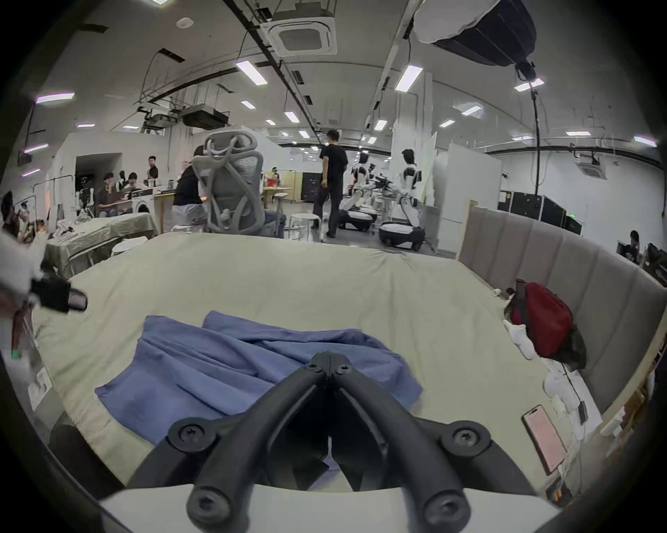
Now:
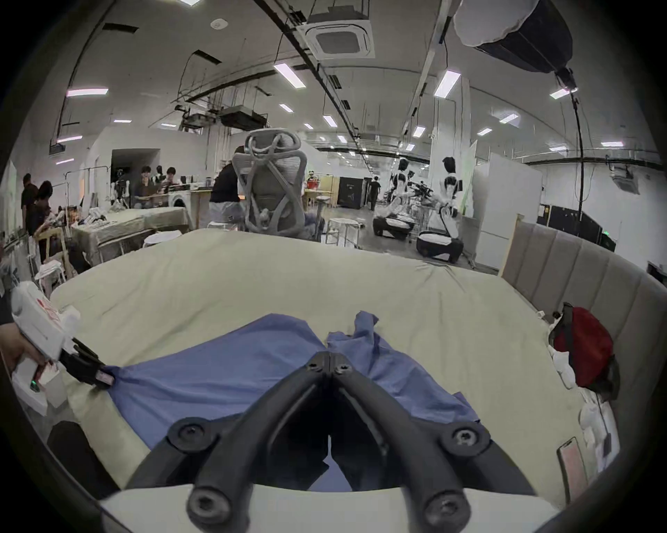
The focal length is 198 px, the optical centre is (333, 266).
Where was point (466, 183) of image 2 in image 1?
[425, 173]
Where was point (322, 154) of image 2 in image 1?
[285, 150]
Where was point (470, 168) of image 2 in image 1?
[430, 159]
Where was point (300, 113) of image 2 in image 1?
[262, 110]
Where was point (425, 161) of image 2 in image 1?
[387, 153]
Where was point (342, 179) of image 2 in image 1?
[305, 174]
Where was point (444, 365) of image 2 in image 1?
[392, 342]
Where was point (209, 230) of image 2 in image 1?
[173, 234]
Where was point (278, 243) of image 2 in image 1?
[241, 241]
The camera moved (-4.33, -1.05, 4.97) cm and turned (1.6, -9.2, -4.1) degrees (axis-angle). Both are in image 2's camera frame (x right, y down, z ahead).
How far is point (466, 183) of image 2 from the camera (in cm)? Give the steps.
Match in image 1: (425, 173)
Lens distortion: too large to triangulate
Depth ~ 281.0 cm
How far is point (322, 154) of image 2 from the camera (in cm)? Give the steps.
Match in image 1: (285, 150)
Lens distortion: too large to triangulate
Depth ~ 670.8 cm
